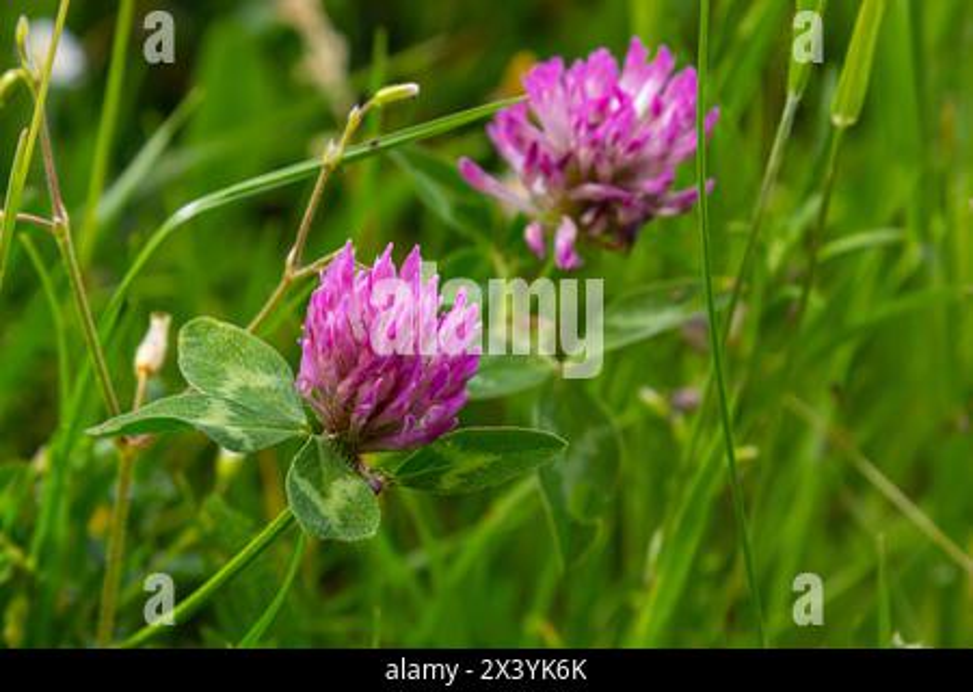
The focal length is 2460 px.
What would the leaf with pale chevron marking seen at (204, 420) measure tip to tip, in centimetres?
2.9cm
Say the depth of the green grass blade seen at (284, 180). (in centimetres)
37.7cm
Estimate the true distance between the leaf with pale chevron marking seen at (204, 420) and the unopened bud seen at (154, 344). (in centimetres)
5.9cm
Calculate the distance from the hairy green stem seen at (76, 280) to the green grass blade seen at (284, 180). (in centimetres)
3.7cm
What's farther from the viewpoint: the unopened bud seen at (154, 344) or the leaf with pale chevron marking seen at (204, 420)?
the unopened bud
